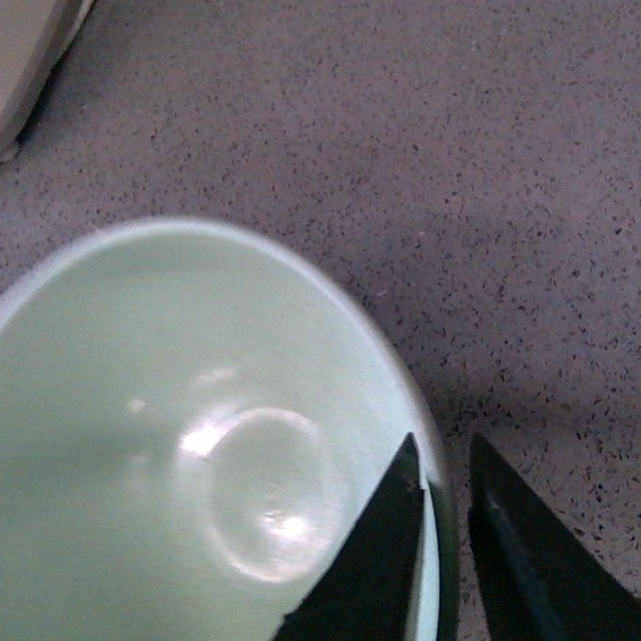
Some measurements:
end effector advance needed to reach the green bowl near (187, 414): 2.0 in
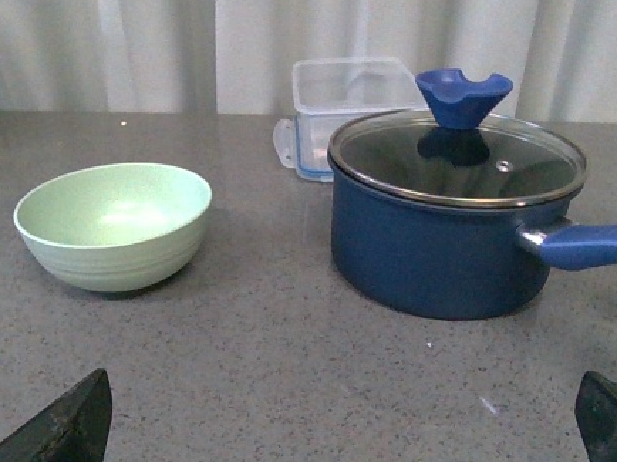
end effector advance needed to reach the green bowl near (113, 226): 12.7 in
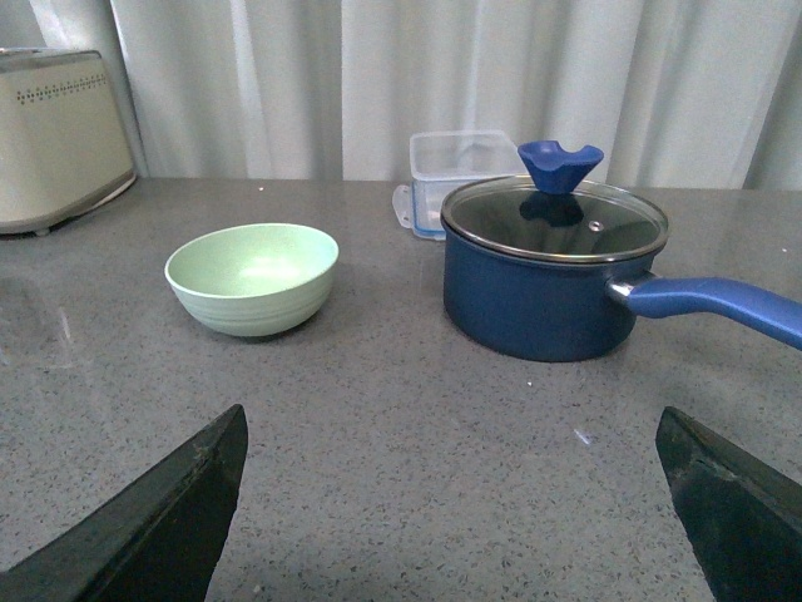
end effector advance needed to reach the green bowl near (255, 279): 12.8 in
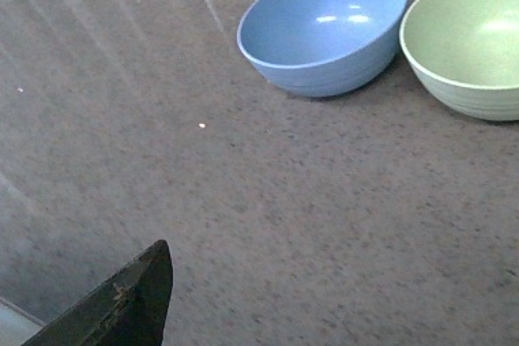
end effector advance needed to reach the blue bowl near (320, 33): 14.3 in
